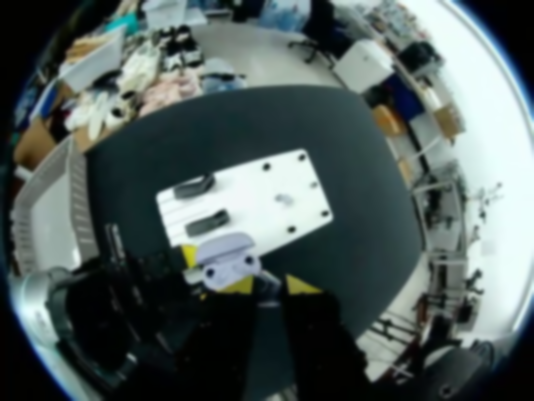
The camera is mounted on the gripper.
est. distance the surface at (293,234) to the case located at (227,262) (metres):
0.197
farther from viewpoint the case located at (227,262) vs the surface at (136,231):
surface at (136,231)
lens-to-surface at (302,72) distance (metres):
1.484
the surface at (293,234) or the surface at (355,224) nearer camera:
surface at (293,234)
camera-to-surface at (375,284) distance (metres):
0.380
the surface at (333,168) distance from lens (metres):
0.378
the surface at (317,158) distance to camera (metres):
0.367
